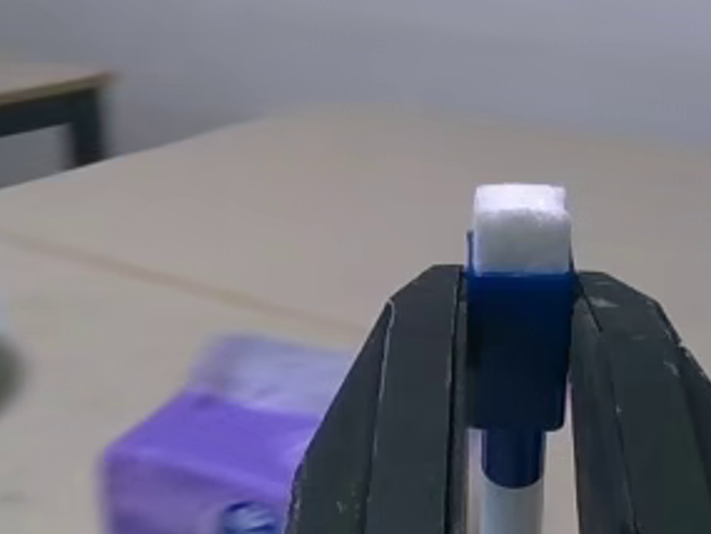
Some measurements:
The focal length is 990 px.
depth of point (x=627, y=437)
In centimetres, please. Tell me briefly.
Along the camera's viewing axis, point (x=627, y=437) is 9.1 cm out.
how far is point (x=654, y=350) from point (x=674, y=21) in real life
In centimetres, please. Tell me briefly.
Straight-line distance, point (x=674, y=21) to point (x=654, y=350): 125.4 cm.
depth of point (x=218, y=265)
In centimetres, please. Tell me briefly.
The camera's distance to point (x=218, y=265) comes out to 72.6 cm.
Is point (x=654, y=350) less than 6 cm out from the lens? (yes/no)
No.
